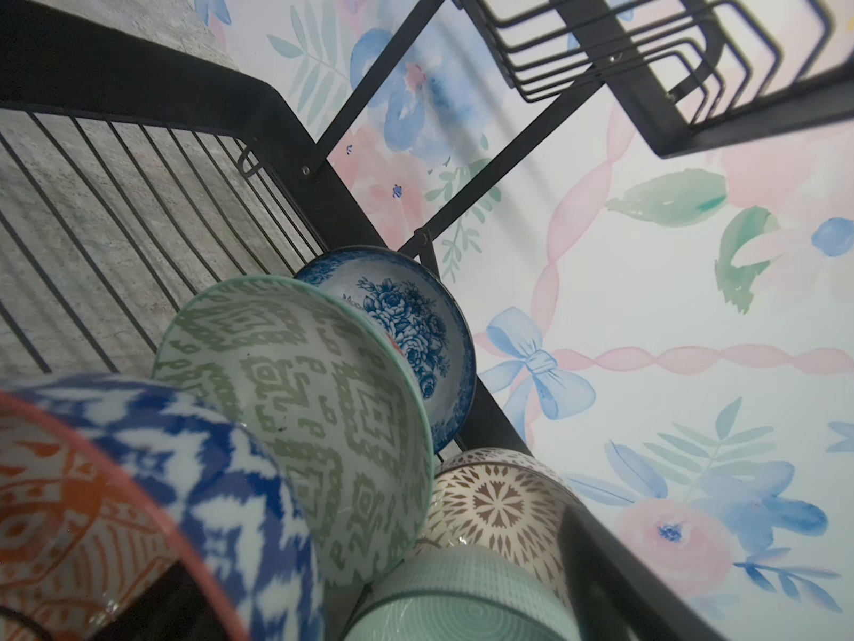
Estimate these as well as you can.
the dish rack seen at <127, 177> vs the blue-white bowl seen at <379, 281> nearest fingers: The blue-white bowl.
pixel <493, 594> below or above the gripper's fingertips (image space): Below.
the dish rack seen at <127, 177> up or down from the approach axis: Up.
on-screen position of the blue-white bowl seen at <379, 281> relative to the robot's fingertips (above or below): Above.
